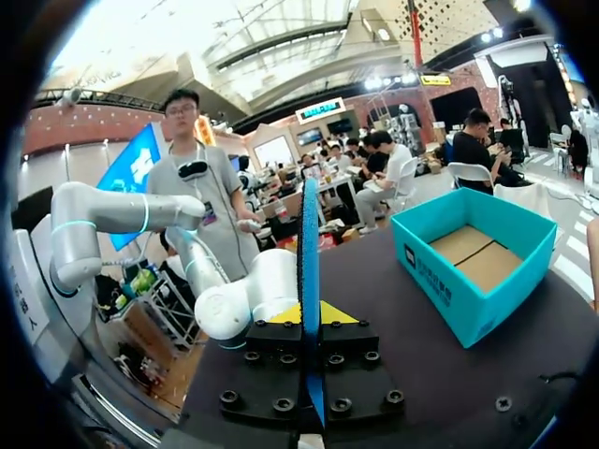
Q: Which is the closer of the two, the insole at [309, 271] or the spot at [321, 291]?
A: the insole at [309, 271]
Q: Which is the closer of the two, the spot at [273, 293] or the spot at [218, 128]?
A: the spot at [273, 293]
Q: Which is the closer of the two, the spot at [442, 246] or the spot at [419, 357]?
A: the spot at [419, 357]
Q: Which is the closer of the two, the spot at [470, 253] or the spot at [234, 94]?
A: the spot at [470, 253]
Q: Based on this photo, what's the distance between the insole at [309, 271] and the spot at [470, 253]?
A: 540 mm
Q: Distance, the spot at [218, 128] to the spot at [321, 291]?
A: 6398 mm
